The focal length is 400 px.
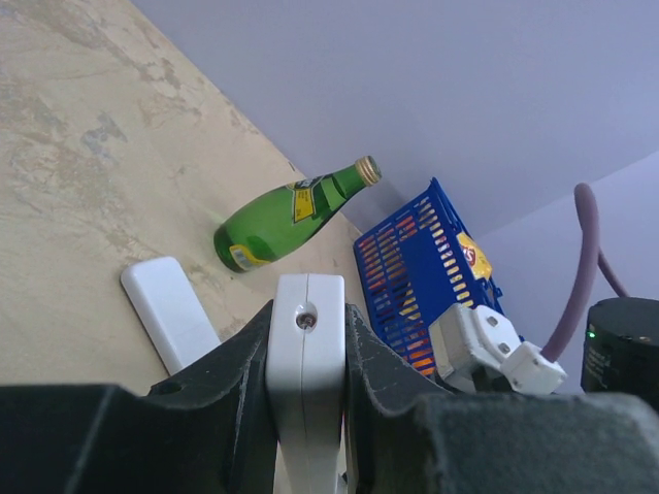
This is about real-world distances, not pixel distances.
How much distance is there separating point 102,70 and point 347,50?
0.342 meters

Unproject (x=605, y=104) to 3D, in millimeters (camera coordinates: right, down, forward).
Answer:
(524, -270, 747)

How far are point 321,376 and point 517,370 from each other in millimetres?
123

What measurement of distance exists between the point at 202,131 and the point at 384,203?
45.2cm

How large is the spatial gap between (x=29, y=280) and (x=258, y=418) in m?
0.232

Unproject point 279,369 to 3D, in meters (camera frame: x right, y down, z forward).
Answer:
(-0.012, 0.030, 0.100)

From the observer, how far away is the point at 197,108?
53.3 centimetres

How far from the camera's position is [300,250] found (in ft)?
1.995

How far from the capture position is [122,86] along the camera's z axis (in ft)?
1.373

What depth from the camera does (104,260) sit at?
0.304m

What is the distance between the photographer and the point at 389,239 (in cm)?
77.0

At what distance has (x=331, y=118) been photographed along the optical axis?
68.7 cm

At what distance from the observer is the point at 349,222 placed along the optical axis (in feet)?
2.908

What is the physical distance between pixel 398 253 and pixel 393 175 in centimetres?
16.9

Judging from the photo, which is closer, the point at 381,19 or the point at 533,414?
the point at 533,414

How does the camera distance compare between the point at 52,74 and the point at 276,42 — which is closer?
the point at 52,74

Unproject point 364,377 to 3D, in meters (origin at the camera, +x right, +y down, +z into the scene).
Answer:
(0.007, 0.027, 0.083)

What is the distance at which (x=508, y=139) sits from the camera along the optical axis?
0.777 m

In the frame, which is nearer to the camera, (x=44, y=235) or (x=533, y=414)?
(x=533, y=414)

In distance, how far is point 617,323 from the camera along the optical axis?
21.1cm

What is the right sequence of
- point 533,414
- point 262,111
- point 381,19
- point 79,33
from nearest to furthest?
point 533,414 < point 79,33 < point 381,19 < point 262,111

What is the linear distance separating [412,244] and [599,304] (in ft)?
1.633

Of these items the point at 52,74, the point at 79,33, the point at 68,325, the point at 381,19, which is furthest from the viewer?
the point at 381,19
